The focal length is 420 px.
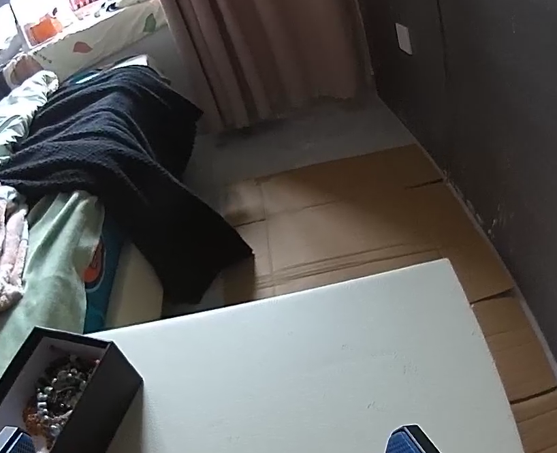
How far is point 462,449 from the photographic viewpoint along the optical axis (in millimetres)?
235

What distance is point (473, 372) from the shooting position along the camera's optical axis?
27.6 cm

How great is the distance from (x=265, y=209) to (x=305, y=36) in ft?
2.365

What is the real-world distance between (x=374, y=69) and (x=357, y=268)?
988 millimetres

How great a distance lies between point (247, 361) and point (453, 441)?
0.583 ft

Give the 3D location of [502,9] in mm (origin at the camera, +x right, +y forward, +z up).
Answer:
(423, 623, 417)

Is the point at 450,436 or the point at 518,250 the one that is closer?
the point at 450,436

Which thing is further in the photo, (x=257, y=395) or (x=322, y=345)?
(x=322, y=345)

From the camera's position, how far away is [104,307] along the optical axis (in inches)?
25.93

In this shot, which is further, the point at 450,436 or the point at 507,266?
the point at 507,266

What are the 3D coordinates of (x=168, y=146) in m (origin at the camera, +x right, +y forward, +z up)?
(-0.304, 1.157, 0.236)

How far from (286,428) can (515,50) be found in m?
0.744

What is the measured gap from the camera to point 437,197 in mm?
1139

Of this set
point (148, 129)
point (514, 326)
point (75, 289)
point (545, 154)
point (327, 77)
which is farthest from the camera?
point (327, 77)

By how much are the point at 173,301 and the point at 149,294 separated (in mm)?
150

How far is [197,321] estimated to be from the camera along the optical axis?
0.379 meters

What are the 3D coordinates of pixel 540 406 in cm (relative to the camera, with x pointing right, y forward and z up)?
(50.9, 62.4, -29.7)

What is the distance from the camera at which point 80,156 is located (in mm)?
716

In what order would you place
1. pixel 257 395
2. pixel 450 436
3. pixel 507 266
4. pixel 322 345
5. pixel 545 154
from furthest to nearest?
pixel 507 266, pixel 545 154, pixel 322 345, pixel 257 395, pixel 450 436

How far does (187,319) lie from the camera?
1.256ft

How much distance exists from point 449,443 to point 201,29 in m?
1.466

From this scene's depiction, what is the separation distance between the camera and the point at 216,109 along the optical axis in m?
1.591

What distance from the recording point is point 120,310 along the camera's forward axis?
680 millimetres
